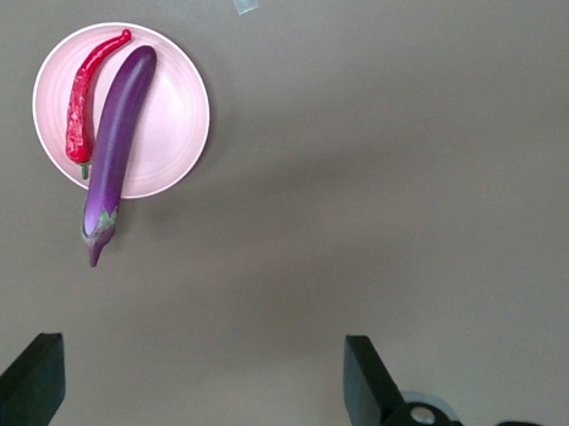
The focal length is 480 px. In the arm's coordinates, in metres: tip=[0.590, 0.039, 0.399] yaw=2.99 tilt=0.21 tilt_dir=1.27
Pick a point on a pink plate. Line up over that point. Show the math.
Pink plate: at (171, 135)
Going straight down, the gripper lands at: (238, 116)
Error right in the picture ≈ -0.077 m
Error up in the picture ≈ -0.019 m
Picture right, in the arm's axes = (cos(yaw), sin(yaw)) = (cos(2.99), sin(2.99)) = (-0.989, 0.151)
Picture up, in the arm's axes = (-sin(yaw), cos(yaw)) = (-0.151, -0.989)
Move = error right × picture right + error up × picture up = -0.077 × (-0.989, 0.151) + (-0.019) × (-0.151, -0.989) = (0.079, 0.007) m
Target = tip + move = (0.590, 0.039) + (0.079, 0.007) = (0.669, 0.046) m
Length of the move = √(0.079² + 0.007²) = 0.079 m
Already lined up (within 0.02 m)? 0.079 ≥ 0.02, so no
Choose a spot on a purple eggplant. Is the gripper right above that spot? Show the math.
Purple eggplant: at (132, 80)
Going straight down, the gripper lands at: (238, 116)
Error right in the picture ≈ -0.110 m
Error up in the picture ≈ 0.049 m
Picture right, in the arm's axes = (cos(yaw), sin(yaw)) = (cos(2.99), sin(2.99)) = (-0.989, 0.151)
Picture up, in the arm's axes = (-sin(yaw), cos(yaw)) = (-0.151, -0.989)
Move = error right × picture right + error up × picture up = -0.110 × (-0.989, 0.151) + 0.049 × (-0.151, -0.989) = (0.101, -0.065) m
Target = tip + move = (0.590, 0.039) + (0.101, -0.065) = (0.691, -0.026) m
Length of the move = √(0.101² + (-0.065)²) = 0.120 m
Lined up (within 0.02 m)? 0.120 ≥ 0.02, so no
